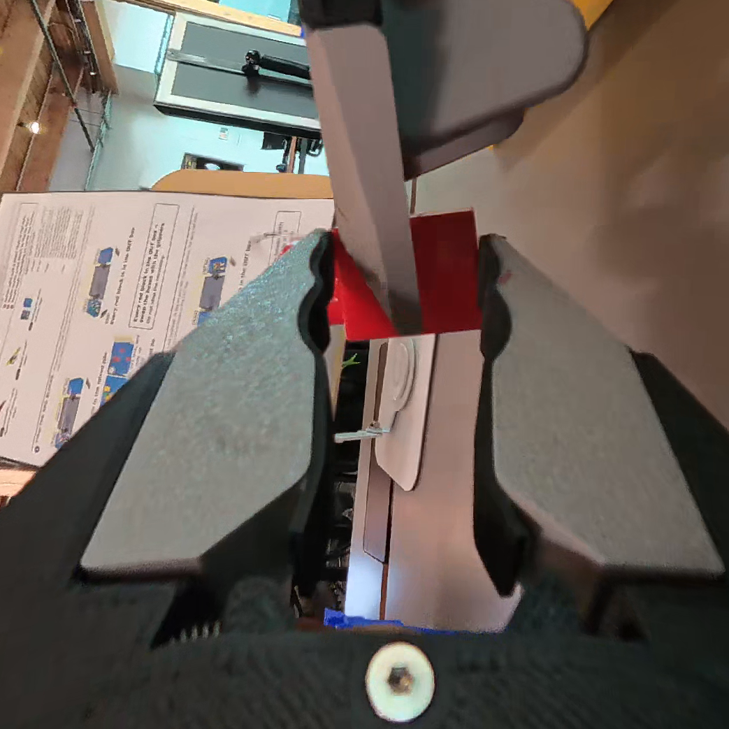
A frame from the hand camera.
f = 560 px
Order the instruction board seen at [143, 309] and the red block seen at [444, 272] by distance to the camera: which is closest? The red block is closest.
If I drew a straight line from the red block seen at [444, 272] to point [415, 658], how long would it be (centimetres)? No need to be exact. Close to 10 cm.
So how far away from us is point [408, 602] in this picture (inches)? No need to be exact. That's 22 in.
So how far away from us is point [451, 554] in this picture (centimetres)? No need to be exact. It's about 46 cm away.
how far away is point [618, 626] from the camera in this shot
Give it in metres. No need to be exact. 0.06 m.
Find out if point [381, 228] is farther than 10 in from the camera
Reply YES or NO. NO.
